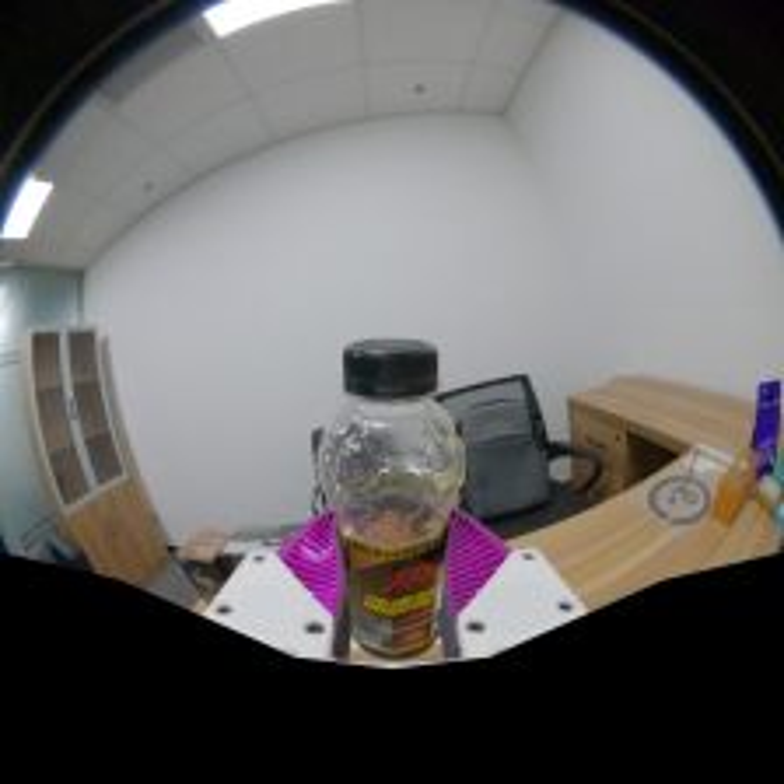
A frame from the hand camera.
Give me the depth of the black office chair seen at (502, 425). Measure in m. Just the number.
1.064
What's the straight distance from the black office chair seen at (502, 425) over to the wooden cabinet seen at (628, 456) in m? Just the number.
0.502
